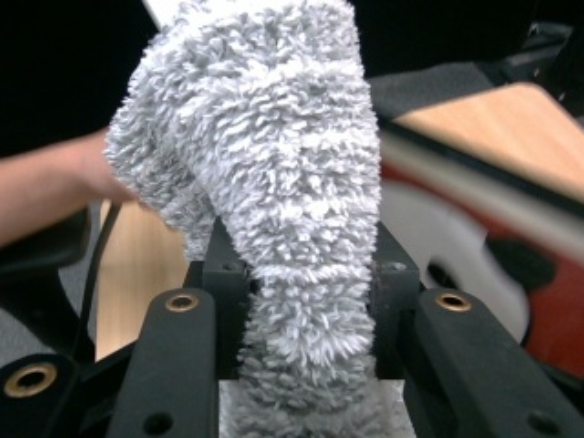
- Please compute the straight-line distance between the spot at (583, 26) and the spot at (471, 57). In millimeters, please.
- 355 millimeters
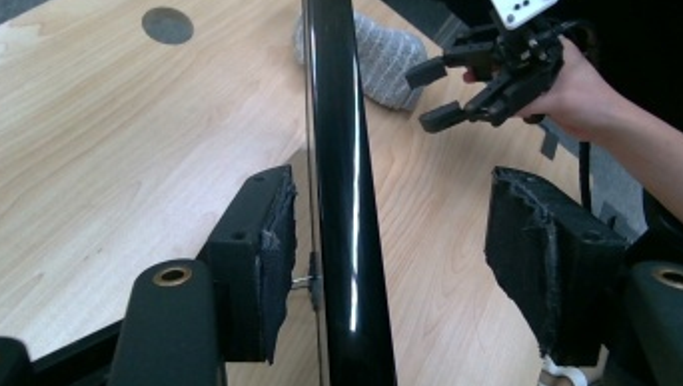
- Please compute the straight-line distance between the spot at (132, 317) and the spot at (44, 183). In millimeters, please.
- 348 millimeters
